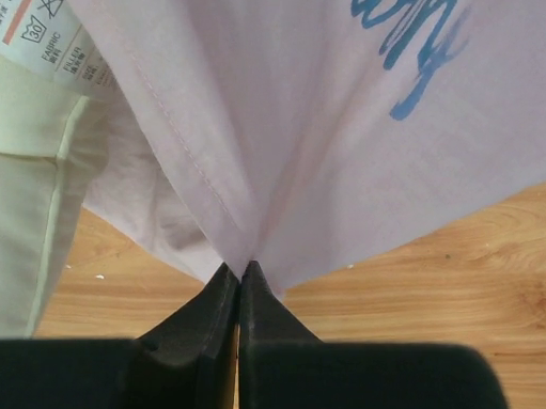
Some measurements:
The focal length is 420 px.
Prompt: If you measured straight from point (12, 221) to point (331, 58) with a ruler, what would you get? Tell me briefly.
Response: It's about 17.4 centimeters.

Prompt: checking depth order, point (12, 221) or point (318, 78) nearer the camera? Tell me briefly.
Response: It's point (12, 221).

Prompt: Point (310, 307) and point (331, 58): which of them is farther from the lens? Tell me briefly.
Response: My answer is point (310, 307).

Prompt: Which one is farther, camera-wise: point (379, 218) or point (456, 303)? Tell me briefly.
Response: Point (456, 303) is further away.

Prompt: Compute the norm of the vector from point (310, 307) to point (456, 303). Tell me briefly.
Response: 10.3 centimeters or so.

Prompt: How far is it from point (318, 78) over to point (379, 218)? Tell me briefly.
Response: 9.0 centimeters

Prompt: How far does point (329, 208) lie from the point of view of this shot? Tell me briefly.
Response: About 24.0 centimeters.

